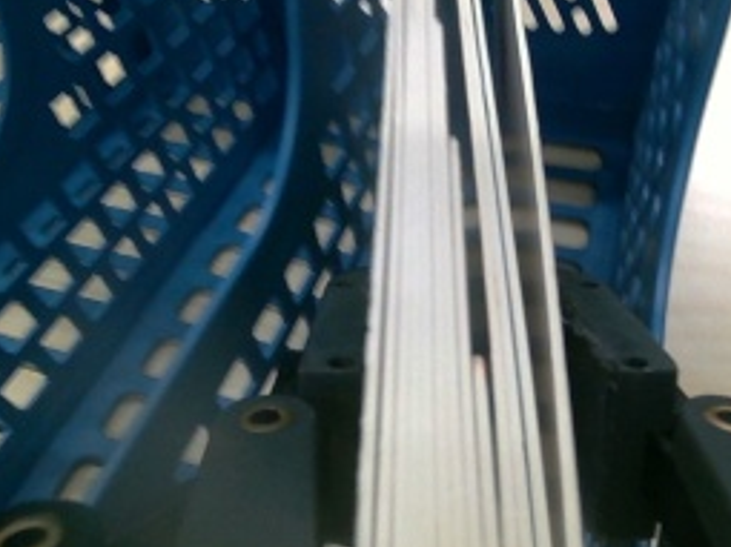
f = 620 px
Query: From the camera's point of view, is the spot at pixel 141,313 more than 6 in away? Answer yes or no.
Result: yes
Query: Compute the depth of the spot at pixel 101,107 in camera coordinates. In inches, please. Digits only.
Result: 7.7
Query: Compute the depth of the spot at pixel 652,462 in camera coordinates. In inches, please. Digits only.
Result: 2.9
